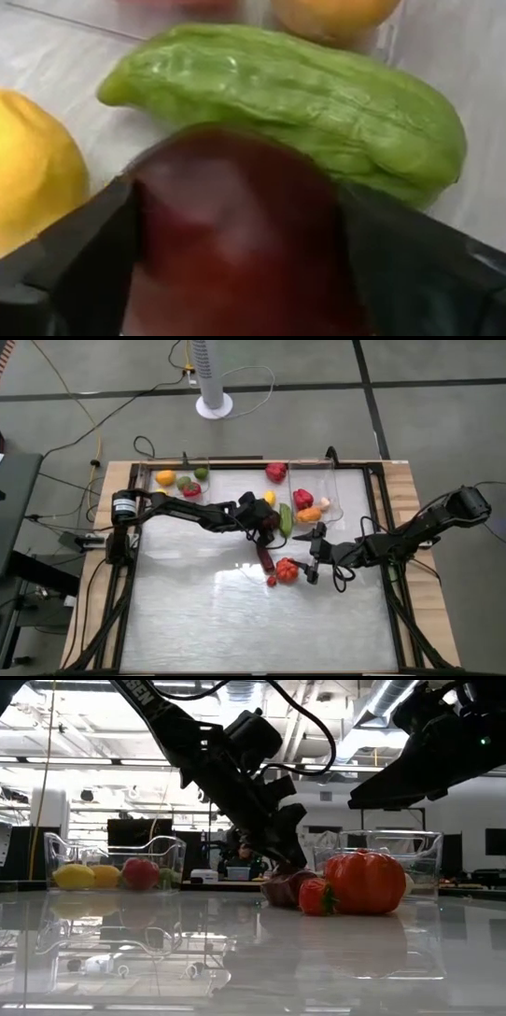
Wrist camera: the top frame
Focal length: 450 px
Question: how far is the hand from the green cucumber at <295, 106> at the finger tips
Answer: Roughly 3.4 centimetres.

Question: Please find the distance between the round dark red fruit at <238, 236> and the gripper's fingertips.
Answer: 2.0 centimetres away.

